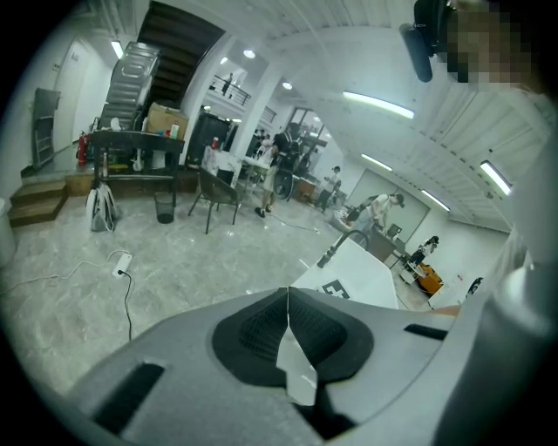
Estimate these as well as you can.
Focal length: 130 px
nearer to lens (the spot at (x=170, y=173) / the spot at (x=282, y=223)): The spot at (x=170, y=173).
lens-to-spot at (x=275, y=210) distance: 2.84 m.
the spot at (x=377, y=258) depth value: 2.08 m.
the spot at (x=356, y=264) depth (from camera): 1.41 m.
